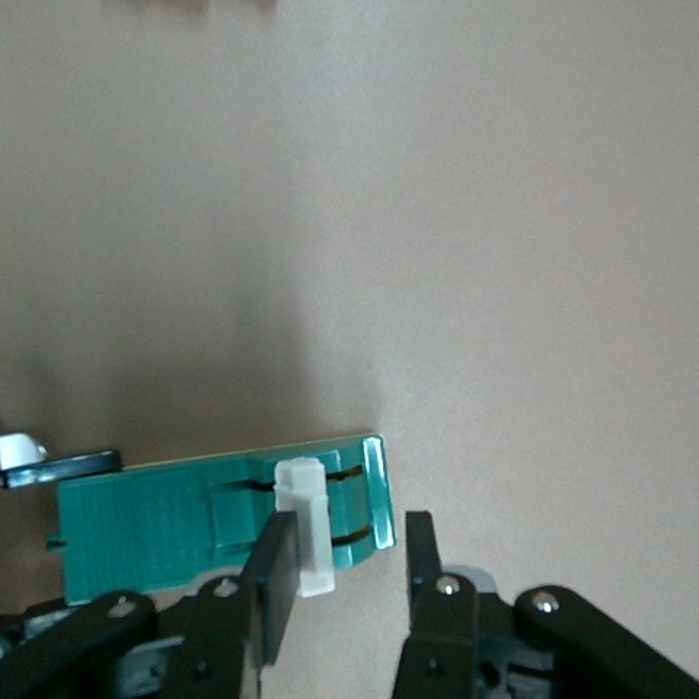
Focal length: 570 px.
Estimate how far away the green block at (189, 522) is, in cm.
20.4
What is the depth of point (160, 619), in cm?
11.2
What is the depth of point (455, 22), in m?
0.267
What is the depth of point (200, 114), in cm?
24.4
